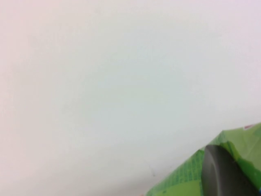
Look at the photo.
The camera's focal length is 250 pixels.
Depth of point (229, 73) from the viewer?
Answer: About 342 millimetres
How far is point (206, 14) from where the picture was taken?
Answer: About 316 millimetres
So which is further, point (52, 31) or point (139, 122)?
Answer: Point (139, 122)
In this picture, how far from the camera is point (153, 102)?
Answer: About 346 millimetres
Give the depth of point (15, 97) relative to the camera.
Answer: About 328 millimetres
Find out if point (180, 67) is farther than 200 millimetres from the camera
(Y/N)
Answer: Y
